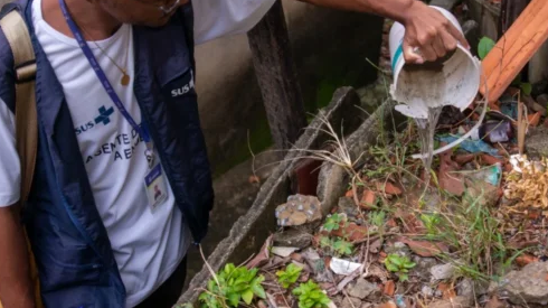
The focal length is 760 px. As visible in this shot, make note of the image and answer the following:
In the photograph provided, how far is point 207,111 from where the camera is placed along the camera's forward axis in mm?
4748

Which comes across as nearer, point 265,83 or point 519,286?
point 519,286

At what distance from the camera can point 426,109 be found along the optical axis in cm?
307

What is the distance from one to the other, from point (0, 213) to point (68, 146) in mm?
264

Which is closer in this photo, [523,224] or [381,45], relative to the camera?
[523,224]

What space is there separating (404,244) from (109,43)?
4.31ft

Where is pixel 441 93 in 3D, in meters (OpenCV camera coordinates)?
(0.68, -0.25, 3.09)

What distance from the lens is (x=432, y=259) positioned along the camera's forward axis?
2.76m

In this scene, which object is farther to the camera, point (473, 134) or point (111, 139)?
point (473, 134)

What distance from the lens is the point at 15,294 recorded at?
2285mm

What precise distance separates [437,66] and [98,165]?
1.40m

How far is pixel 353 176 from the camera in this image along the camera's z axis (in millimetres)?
3119

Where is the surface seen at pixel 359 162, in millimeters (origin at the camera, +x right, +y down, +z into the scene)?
(365, 38, 3235)

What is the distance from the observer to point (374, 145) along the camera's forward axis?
3299 mm

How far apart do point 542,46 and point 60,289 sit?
8.01ft

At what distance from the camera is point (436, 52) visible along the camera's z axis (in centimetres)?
259

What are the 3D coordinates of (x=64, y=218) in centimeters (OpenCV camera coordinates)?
(-64, 20, 235)

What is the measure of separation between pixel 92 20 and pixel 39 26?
0.48ft

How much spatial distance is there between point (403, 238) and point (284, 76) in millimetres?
903

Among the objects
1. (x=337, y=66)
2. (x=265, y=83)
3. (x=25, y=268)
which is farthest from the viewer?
(x=337, y=66)

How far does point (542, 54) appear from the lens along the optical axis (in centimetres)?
359

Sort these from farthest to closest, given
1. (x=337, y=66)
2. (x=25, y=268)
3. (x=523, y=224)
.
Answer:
(x=337, y=66), (x=523, y=224), (x=25, y=268)

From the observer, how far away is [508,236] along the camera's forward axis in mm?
2781
